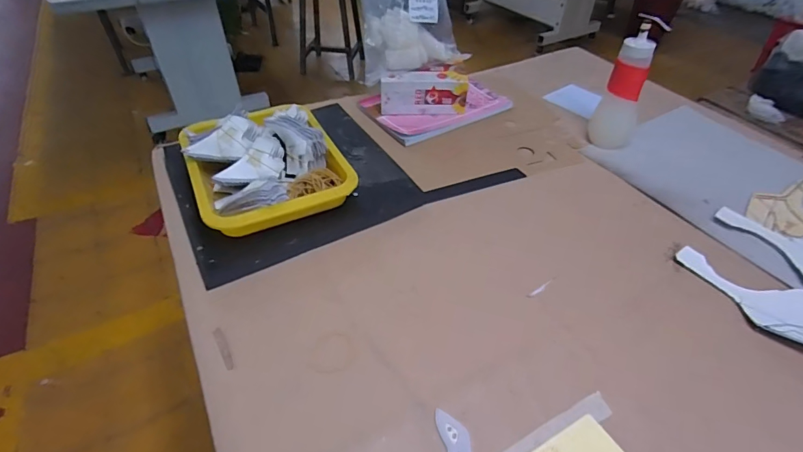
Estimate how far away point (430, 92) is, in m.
0.74
